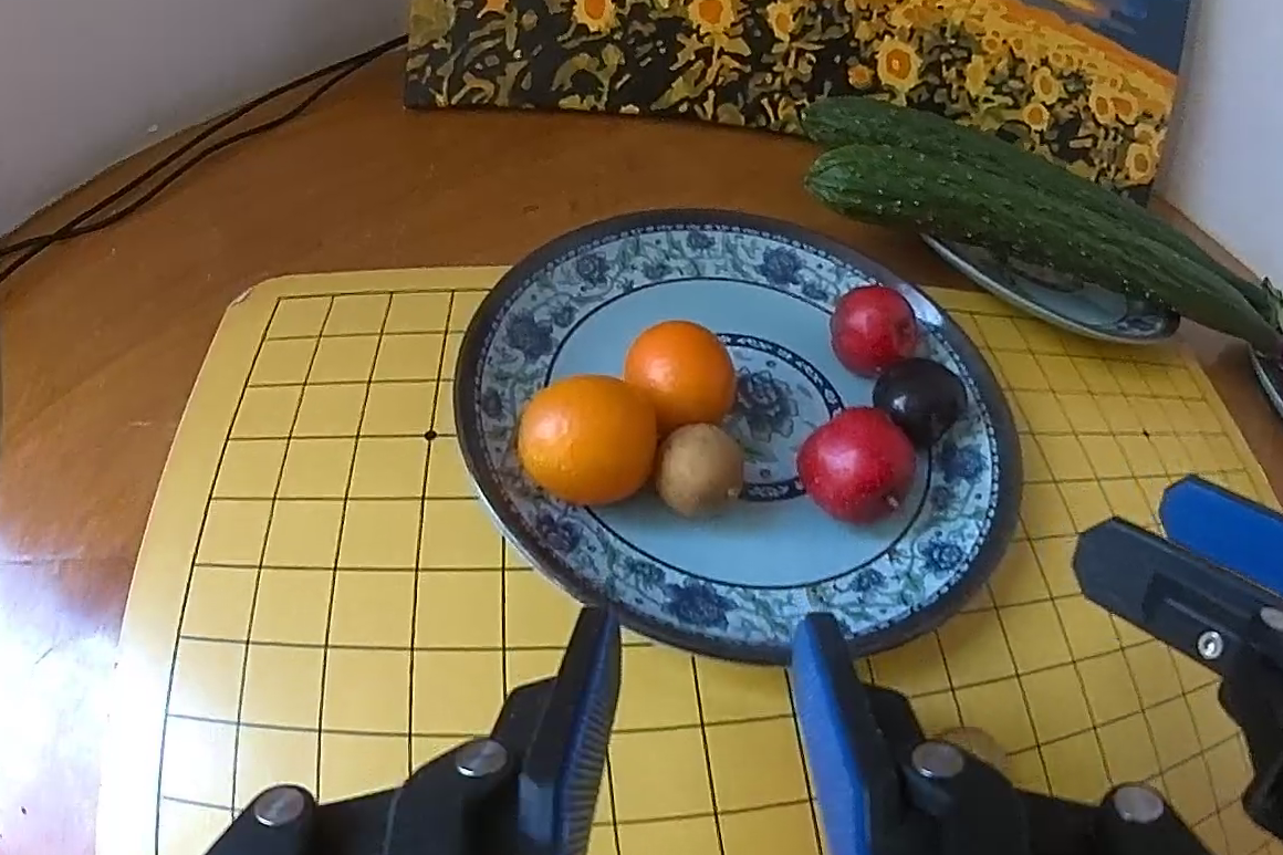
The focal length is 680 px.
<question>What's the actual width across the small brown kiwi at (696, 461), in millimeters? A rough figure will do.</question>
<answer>Roughly 22 millimetres.</answer>
